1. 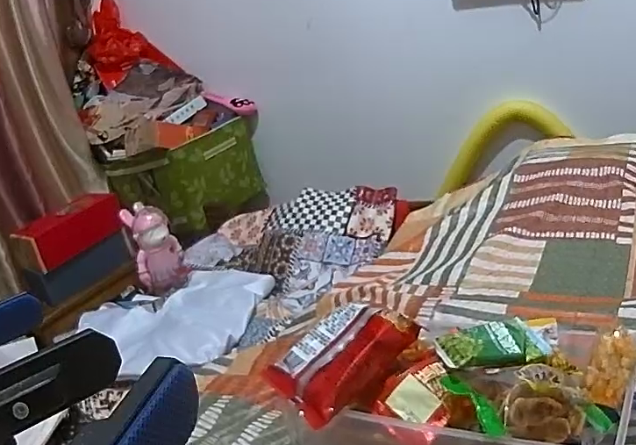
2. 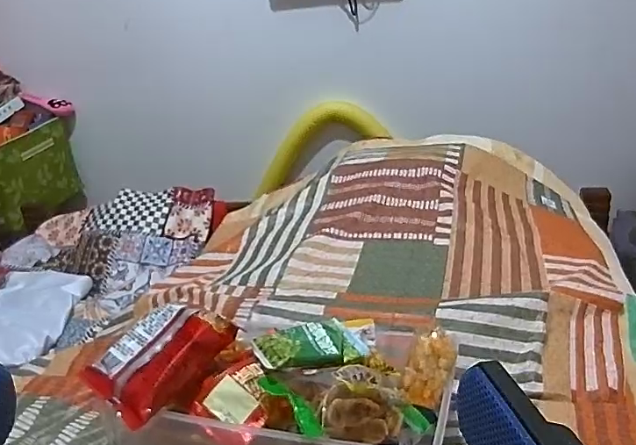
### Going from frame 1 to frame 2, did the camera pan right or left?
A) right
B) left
A

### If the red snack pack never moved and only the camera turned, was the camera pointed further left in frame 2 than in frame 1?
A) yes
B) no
B

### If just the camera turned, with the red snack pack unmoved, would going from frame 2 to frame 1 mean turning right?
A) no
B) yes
A

